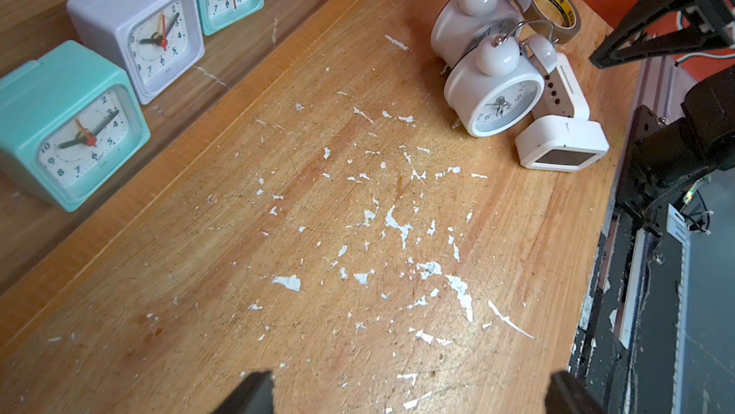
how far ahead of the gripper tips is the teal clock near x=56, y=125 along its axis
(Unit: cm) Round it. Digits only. 10
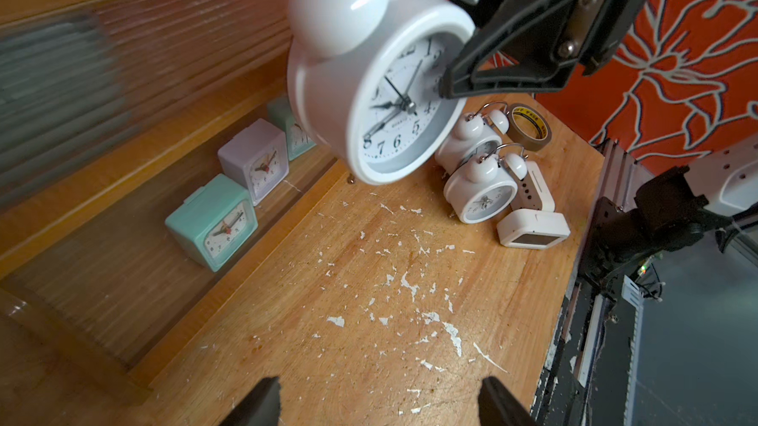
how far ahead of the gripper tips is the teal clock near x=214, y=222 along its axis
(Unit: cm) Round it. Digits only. 14
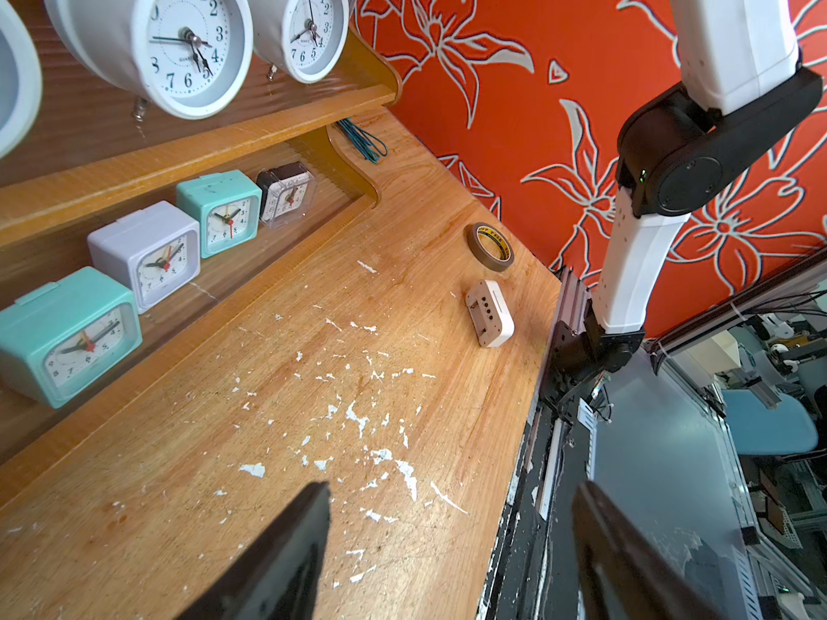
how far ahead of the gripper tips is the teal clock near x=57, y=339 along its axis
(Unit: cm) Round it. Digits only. 10
